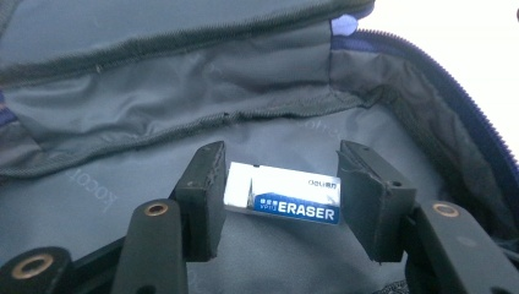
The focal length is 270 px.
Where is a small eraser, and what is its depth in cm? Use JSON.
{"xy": [267, 190], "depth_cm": 8.8}
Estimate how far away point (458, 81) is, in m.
0.10
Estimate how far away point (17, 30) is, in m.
0.13
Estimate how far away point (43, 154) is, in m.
0.12
